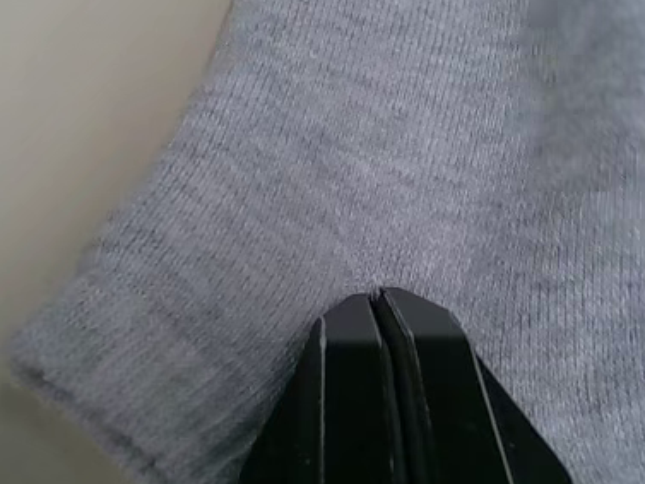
Query: i need the depth for the surface at [587, 77]
Reply in plain English.
Result: Maybe 10.4 cm.
Query: Tell me if the surface at [360, 300] is beyond 20 cm from the camera. Write 1 for yes and 0 for no.
Result: 0
Query: Is the surface at [627, 23] in excess of 4.3 cm from the lens? Write 1 for yes and 0 for no.
Result: 1
